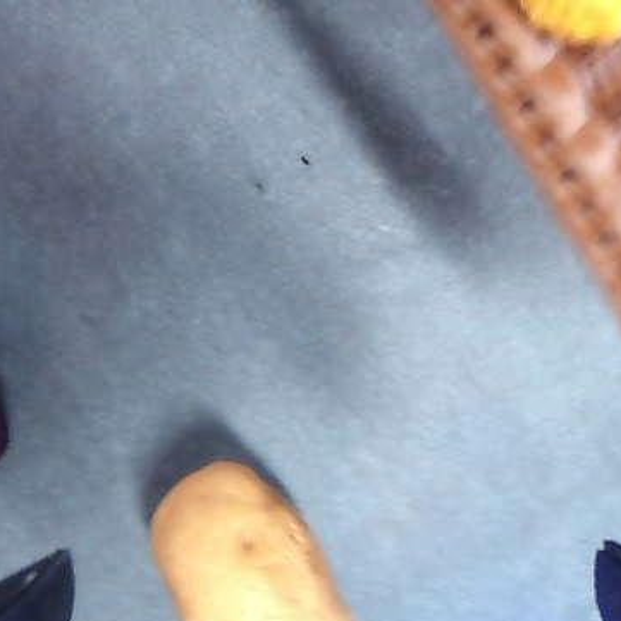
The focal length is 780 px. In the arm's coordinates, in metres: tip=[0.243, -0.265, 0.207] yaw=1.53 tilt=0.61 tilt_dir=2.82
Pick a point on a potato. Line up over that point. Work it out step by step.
Potato: at (253, 584)
Spot straight below the gripper: (261, 583)
Error right in the picture ≈ -0.003 m
Error up in the picture ≈ 0.000 m
Picture right, in the arm's axes = (cos(yaw), sin(yaw)) = (cos(1.53), sin(1.53)) = (0.041, 0.999)
Picture up, in the arm's axes = (-sin(yaw), cos(yaw)) = (-0.999, 0.041)
Move = error right · picture right + error up · picture up = -0.003 · (0.041, 0.999) + 0.000 · (-0.999, 0.041) = (0.000, -0.003) m
Target = tip + move = (0.243, -0.265) + (0.000, -0.003) = (0.243, -0.268) m
Distance to move = √(0.000² + (-0.003)²) = 0.003 m
Lined up before the move (within 0.02 m)? 0.003 < 0.02, so yes
